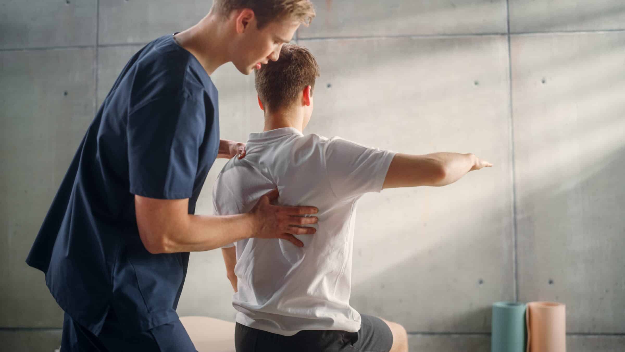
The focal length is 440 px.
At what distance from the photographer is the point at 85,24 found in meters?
3.18

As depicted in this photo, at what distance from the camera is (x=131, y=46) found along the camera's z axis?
3158 mm

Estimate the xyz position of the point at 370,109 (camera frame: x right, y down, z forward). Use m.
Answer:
(0.41, -0.46, 3.03)

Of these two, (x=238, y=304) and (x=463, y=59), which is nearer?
(x=238, y=304)

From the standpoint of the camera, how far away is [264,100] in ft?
4.61

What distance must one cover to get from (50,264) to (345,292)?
0.76 metres

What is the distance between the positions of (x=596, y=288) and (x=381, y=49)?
217 cm

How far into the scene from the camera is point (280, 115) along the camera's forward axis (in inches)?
53.9

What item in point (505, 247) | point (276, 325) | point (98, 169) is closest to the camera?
point (98, 169)

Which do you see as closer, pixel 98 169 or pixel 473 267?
pixel 98 169

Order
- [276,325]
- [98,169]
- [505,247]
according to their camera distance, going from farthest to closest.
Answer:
[505,247], [276,325], [98,169]

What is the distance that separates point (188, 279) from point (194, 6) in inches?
76.2

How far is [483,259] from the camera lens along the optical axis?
2.96 metres

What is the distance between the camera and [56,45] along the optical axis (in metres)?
3.20

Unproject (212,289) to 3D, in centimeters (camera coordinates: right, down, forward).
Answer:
(-70, 80, 306)

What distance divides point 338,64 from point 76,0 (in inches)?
78.3

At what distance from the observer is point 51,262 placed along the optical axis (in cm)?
104

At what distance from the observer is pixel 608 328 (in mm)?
2924

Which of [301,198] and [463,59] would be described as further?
[463,59]

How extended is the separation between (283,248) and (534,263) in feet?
7.70

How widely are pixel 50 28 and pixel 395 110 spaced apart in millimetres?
2575

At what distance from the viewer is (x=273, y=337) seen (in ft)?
3.97

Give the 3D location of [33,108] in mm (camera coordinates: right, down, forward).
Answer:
(-2049, -496, 3211)
